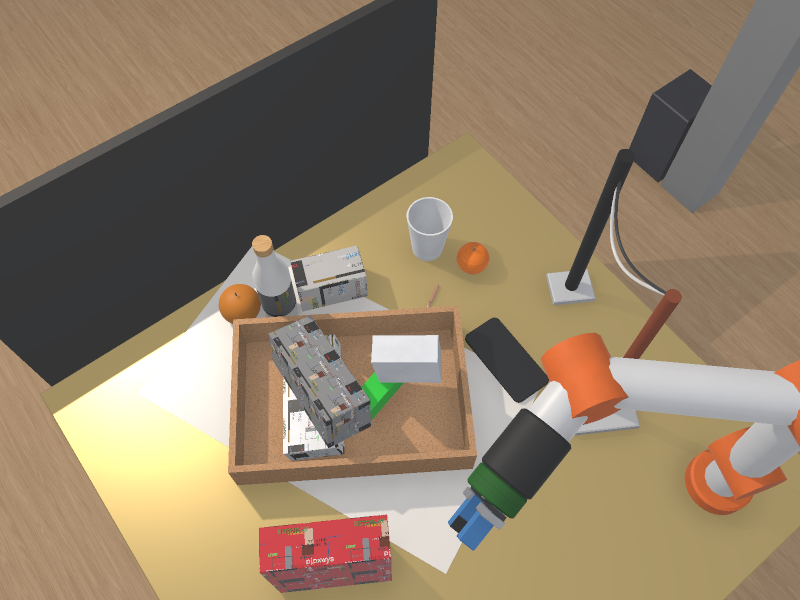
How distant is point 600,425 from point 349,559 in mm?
501

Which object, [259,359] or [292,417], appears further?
[259,359]

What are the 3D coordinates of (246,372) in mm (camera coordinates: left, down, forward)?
(264, 125, 1301)

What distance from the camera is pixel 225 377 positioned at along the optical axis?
129.9 centimetres

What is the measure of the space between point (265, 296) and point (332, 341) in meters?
0.13

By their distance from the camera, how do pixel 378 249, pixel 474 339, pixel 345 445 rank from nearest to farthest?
pixel 345 445, pixel 474 339, pixel 378 249

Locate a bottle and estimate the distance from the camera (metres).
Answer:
(273, 281), 1.213 metres

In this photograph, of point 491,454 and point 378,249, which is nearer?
point 491,454

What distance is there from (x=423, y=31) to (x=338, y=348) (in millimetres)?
631

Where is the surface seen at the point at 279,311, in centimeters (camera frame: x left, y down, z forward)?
(20.6, 2.0, 129.2)

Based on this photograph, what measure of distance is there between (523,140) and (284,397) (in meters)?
1.64

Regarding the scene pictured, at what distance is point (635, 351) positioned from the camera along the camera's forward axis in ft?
3.50

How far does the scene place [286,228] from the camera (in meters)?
1.64

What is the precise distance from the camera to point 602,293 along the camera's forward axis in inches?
54.40

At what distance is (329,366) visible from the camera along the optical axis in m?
1.18

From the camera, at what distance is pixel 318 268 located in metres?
1.32

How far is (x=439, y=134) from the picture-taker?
2.60 metres

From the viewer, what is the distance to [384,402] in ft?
4.14
